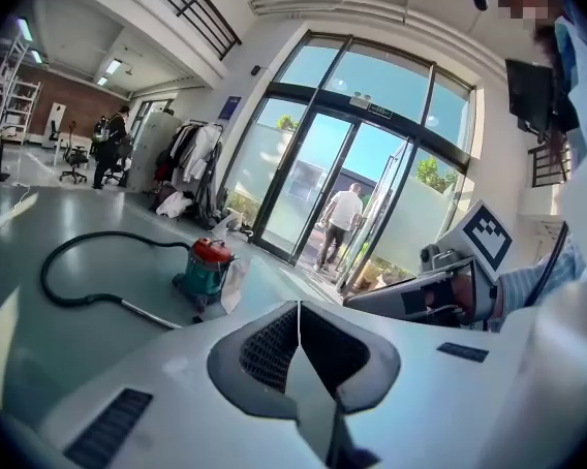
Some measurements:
Say the depth of the vacuum near (207,269). In meters, please. Roughly is fine.
Approximately 0.9 meters
Find the distance between point (220,201) and the camera. In meters, please. Roughly is fine.
Approximately 2.6 meters
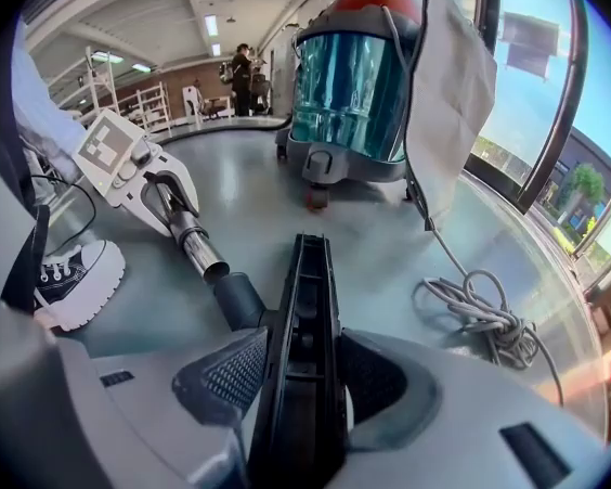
Say the depth of point (163,221). In meters, please. Roughly is fine.
Approximately 0.2 meters
Find the distance between point (260,260) and the camera. In meters, please. Roughly is fine.
Approximately 0.2 meters
